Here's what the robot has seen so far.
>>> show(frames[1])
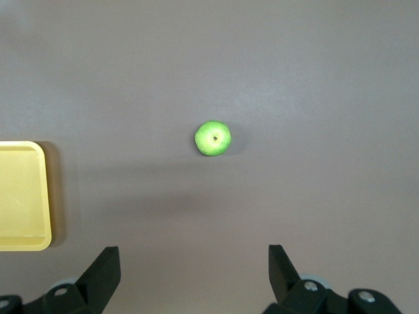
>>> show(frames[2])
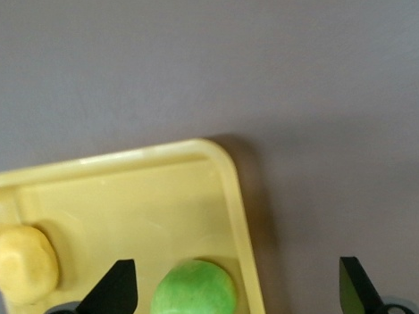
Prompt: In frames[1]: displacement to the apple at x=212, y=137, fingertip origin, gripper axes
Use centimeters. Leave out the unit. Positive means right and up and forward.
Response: 2, 6, 37

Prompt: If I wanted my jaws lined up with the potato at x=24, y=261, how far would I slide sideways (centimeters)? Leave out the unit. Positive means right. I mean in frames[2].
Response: -24

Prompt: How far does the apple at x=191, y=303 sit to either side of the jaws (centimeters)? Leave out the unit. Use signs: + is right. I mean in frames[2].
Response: -5

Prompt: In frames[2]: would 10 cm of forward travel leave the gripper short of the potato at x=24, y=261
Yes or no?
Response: yes

